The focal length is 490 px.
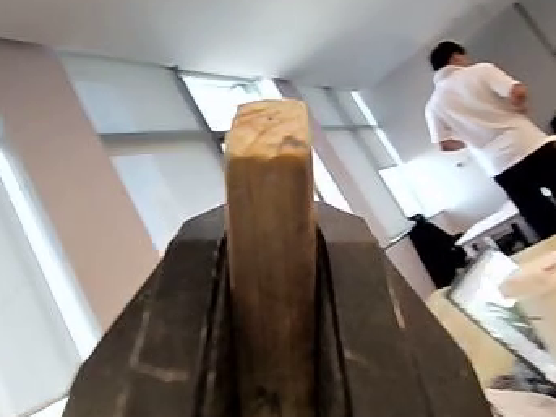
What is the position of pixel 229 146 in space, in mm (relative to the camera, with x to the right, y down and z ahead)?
(-7, -9, 70)

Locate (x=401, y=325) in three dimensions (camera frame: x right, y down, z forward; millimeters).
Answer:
(16, 15, 64)

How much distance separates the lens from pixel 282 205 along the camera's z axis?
0.230 feet

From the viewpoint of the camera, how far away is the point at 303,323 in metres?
0.074

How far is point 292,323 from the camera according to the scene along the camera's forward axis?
7.4 cm

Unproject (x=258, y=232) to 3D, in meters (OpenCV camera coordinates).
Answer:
(-0.003, 0.003, 0.071)

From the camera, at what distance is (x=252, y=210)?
7.0cm

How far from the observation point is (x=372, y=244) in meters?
0.078

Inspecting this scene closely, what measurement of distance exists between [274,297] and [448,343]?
25 mm

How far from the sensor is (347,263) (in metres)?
0.073

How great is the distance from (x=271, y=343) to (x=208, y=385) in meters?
0.019

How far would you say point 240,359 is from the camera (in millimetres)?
76

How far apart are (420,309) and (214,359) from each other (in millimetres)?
28

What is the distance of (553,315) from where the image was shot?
57.3cm

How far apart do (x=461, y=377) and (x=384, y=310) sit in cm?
1.2

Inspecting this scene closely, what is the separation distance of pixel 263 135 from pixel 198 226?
0.068 ft

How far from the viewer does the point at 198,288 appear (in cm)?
6.9
